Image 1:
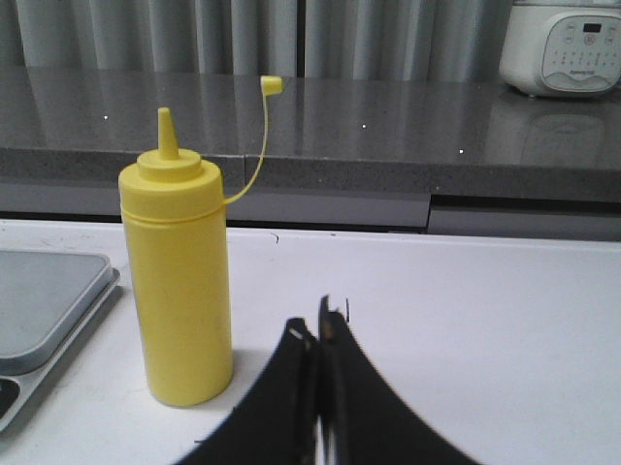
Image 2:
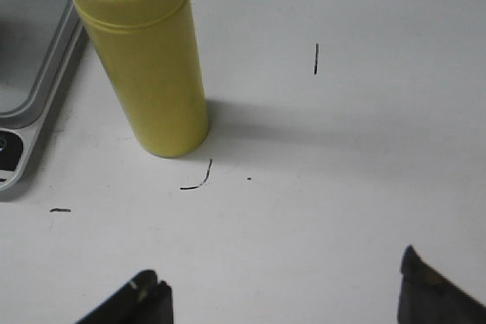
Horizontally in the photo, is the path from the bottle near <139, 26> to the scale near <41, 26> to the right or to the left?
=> Left.
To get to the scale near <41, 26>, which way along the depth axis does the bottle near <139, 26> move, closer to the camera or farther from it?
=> Farther.
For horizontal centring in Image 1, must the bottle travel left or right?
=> Right.
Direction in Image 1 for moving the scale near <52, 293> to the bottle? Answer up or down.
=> Up.
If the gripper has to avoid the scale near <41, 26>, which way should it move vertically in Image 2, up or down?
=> Down.
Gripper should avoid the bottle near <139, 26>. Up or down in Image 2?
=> Down.
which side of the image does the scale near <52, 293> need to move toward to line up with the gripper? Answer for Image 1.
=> Right.
